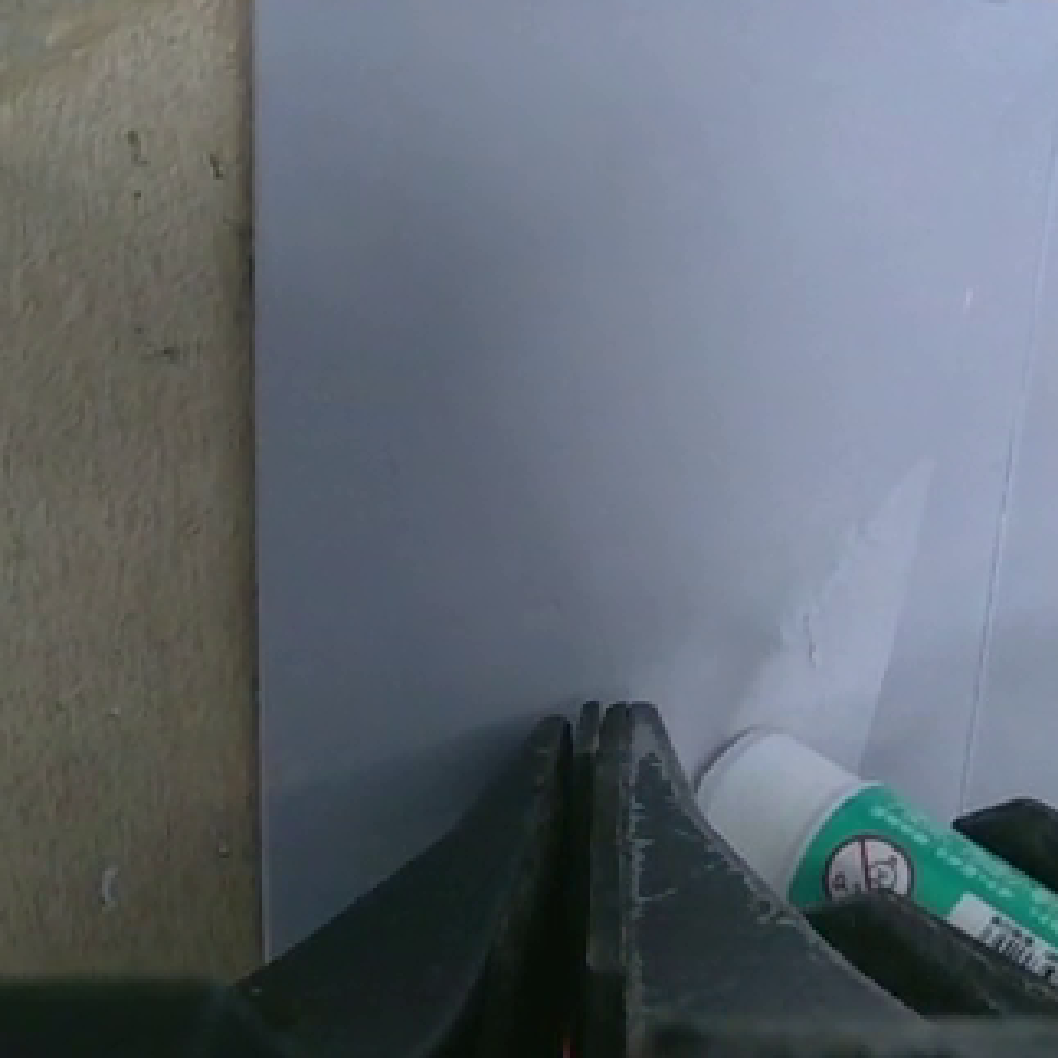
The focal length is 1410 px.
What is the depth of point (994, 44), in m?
0.169
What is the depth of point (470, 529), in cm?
13.7
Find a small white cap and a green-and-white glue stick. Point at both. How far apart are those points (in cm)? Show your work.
Small white cap: at (768, 791), depth ≈ 16.1 cm
Green-and-white glue stick: at (836, 840), depth ≈ 15.4 cm
Gap across the image ≈ 0.8 cm
Depth gap = 16.1 − 15.4 = 0.7 cm
Distance = √(gap across the image² + depth gap²) = √(0.8² + 0.7²) = 1.1 cm
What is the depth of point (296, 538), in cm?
12.6
